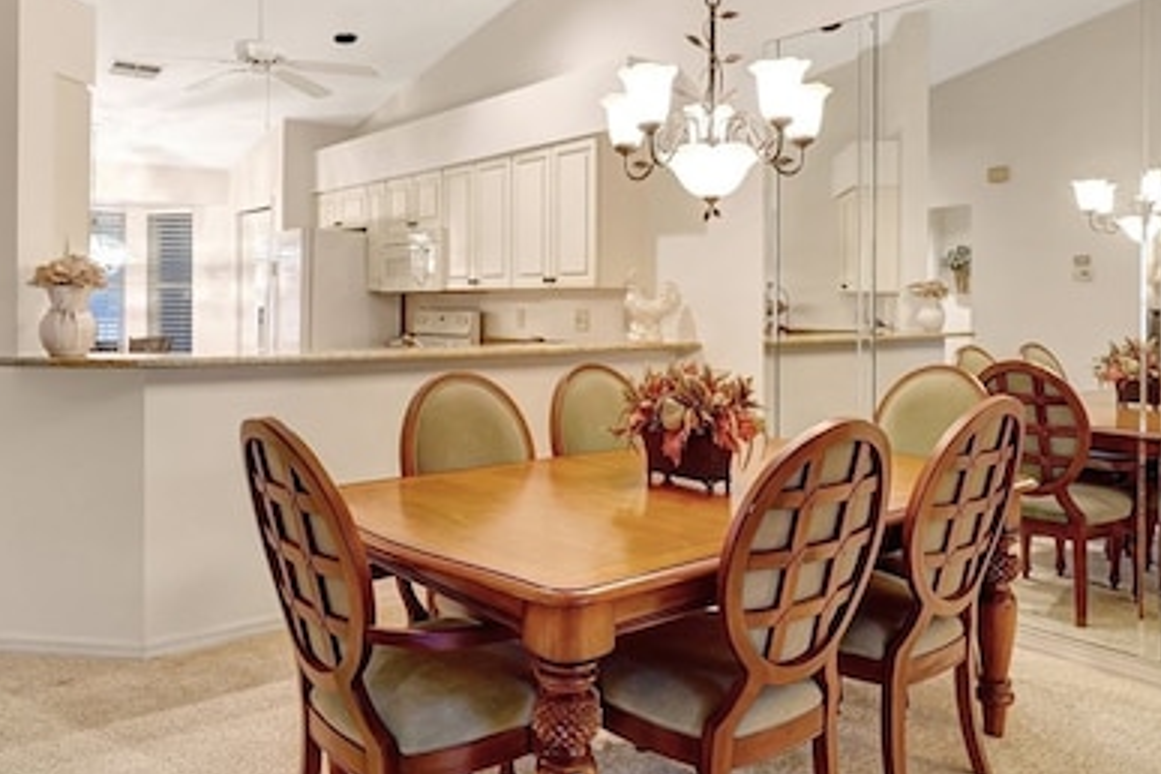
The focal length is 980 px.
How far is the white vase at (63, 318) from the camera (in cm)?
323.8
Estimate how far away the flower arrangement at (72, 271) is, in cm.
321.3
